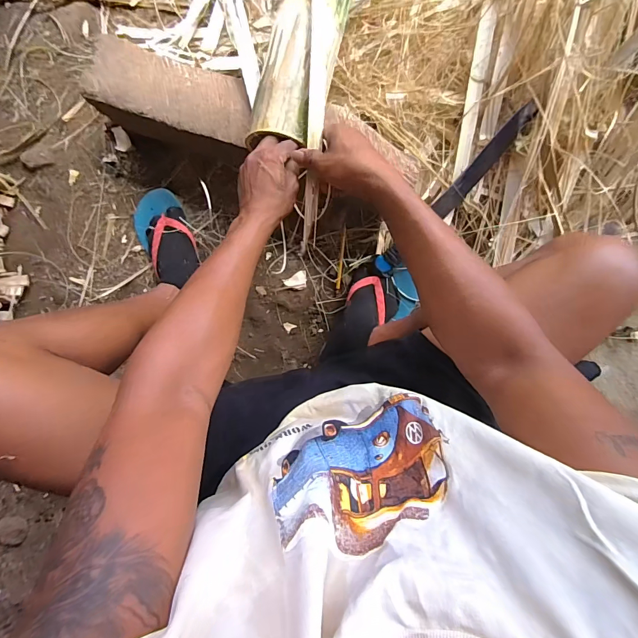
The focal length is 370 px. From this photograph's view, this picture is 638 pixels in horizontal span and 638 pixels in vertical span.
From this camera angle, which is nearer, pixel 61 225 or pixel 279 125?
pixel 279 125

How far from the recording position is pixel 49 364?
1.152 feet

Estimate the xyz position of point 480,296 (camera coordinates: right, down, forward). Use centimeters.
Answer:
(15.3, -2.1, 34.7)

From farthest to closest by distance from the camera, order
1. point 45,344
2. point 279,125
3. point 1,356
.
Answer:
point 279,125, point 45,344, point 1,356

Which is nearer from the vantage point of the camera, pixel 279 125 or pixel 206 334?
pixel 206 334

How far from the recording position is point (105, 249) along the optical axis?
76.7cm

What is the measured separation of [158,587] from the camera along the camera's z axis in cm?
19.4

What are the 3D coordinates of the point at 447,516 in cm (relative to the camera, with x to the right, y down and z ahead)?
(9.3, 14.3, 26.5)

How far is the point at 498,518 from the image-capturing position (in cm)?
23.5

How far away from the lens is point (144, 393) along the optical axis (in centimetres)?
27.9

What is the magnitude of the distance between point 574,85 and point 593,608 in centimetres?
66.1

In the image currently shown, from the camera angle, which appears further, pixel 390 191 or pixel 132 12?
pixel 132 12

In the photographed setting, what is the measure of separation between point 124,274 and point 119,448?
0.627 meters

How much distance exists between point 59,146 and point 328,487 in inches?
34.03

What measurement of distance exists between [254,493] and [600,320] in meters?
0.406

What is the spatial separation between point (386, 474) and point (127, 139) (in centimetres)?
79.5

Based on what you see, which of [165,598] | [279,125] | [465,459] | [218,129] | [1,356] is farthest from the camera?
[218,129]

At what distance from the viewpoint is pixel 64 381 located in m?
0.354

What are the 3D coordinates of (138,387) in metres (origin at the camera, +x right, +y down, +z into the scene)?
(-0.138, 0.052, 0.281)

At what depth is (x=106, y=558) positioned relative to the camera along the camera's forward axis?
190 millimetres

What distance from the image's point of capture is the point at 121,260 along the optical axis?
769 mm

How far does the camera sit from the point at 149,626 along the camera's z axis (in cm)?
18.1

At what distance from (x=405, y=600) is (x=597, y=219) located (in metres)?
0.669
